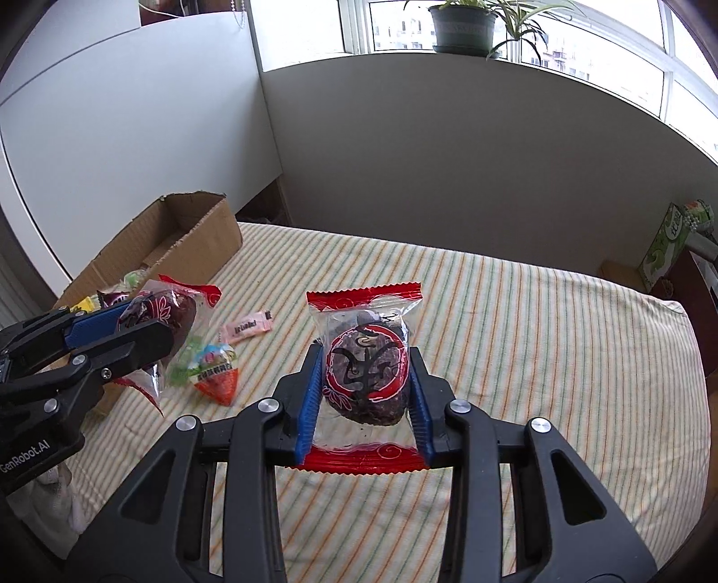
Estimate the camera's range to the spot at pixel 497,211. Use m. Number only. -> 0.591
Estimate the camera's range to the spot at pixel 150,423. Use m. Number only. -> 0.151
Estimate the camera's range to the spot at pixel 151,128. Use m. Number only. -> 0.332
Estimate the camera's range to the spot at pixel 400,337. Use m. Number only. -> 0.106
